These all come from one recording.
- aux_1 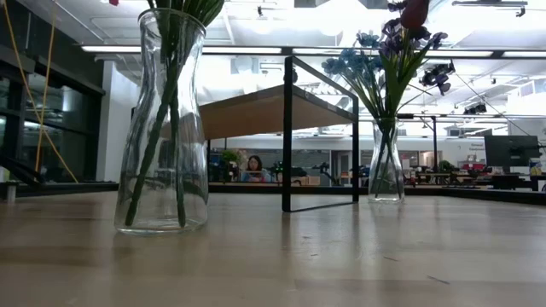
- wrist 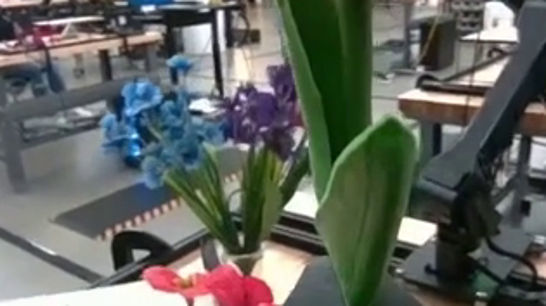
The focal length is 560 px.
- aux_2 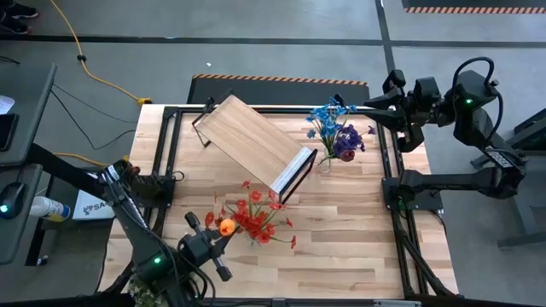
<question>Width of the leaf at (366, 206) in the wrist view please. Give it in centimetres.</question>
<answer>1.3 cm.</answer>
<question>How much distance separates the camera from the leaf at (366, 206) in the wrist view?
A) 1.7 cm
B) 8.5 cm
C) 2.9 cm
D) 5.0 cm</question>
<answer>B)</answer>
